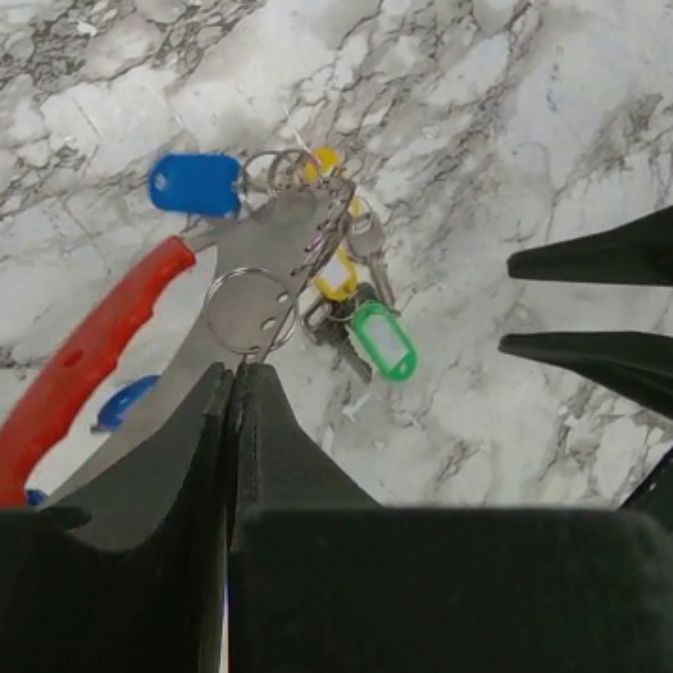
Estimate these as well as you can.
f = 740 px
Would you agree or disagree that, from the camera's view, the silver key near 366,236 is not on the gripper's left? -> agree
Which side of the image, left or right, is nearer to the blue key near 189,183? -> left
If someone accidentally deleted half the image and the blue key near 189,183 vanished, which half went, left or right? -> left
